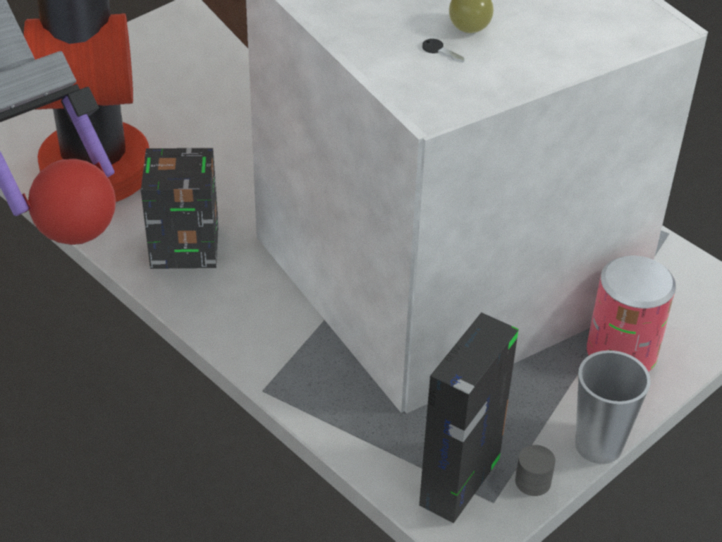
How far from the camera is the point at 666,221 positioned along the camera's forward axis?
9.482ft

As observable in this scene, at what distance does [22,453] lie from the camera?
2395 millimetres

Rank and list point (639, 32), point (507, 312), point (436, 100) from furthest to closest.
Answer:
1. point (507, 312)
2. point (639, 32)
3. point (436, 100)

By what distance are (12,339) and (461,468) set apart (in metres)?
1.607

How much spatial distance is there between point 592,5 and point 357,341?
0.406 metres

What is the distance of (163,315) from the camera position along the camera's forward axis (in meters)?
1.426

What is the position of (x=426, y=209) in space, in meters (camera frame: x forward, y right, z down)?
(1.152, 0.056, -0.053)

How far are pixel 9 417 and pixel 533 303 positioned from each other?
1.406 metres

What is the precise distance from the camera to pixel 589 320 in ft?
4.643

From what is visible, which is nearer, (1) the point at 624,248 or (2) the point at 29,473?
(1) the point at 624,248

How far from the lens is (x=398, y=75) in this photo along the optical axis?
1.161m

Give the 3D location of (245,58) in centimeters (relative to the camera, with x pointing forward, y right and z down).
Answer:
(177.4, -15.4, -28.2)

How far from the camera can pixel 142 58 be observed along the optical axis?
1.769m

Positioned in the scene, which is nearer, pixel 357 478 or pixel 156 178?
pixel 357 478

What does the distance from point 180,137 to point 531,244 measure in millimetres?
557

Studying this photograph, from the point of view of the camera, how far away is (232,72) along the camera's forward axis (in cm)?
175.1

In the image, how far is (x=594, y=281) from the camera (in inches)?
54.02
